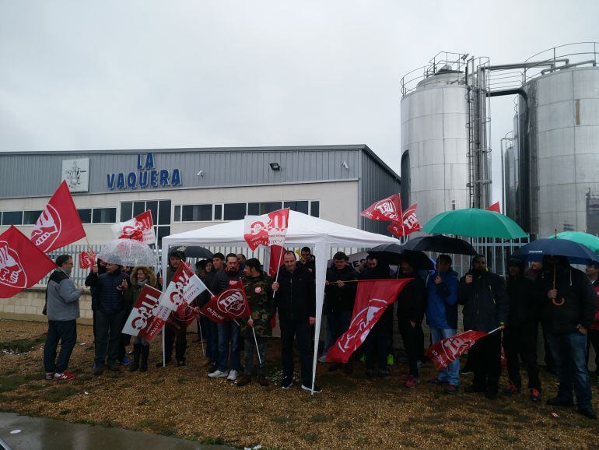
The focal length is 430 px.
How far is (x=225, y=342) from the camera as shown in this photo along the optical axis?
7.18 meters

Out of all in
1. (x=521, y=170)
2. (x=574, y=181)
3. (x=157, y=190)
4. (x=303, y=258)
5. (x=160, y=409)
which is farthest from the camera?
(x=157, y=190)

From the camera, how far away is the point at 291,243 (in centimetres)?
700

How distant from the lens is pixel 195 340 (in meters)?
10.0

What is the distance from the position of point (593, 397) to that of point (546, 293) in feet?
5.95

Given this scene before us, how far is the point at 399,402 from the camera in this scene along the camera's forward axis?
5844 millimetres

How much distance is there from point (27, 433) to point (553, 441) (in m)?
5.77

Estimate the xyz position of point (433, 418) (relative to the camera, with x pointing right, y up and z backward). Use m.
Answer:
(1.62, -2.34, -5.25)

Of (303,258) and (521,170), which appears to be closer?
(303,258)

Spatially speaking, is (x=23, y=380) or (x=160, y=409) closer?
(x=160, y=409)

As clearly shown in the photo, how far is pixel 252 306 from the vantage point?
262 inches

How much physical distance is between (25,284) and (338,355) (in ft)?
15.9

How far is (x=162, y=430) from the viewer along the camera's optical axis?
4902 mm

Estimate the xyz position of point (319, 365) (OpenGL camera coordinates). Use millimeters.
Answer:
(358, -2531, -7832)

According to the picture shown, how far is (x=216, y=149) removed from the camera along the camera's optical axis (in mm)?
20281

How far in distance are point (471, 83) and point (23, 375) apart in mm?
14321

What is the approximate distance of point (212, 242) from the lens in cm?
764

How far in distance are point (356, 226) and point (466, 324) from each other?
10.8 metres

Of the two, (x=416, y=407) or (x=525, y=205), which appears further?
(x=525, y=205)

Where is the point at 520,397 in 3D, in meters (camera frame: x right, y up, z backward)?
(3.10, -2.42, -6.11)

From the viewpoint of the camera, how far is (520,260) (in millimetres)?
6238

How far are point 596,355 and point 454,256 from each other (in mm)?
4885

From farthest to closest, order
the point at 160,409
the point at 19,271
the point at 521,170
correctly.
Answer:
1. the point at 521,170
2. the point at 19,271
3. the point at 160,409
